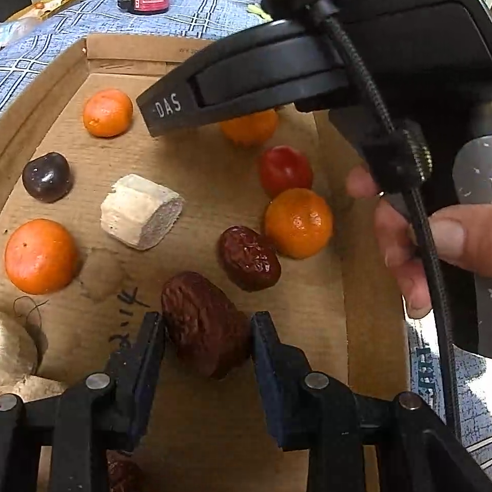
I'm trying to figure out the layout here. Is the tomato at (284,166) on the left or the right of the wrinkled dark red date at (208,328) in the photo? Right
To drag the cardboard tray at (222,490) across to the tomato at (284,166), does it go up or down in the image? Up
Would you say the wrinkled dark red date is narrower than 15 mm? (Y/N) N
Which is it for the cardboard tray at (222,490) to reach the tomato at (284,166): farther from the camera, or closer to it? Farther
If the wrinkled dark red date stays put, does the tomato at (284,166) need a nudge closer to the camera or farther from the camera to meet it? Closer
Which way in the image, up or down, should the robot move the cardboard tray at (222,490) to put it at the wrinkled dark red date? Up
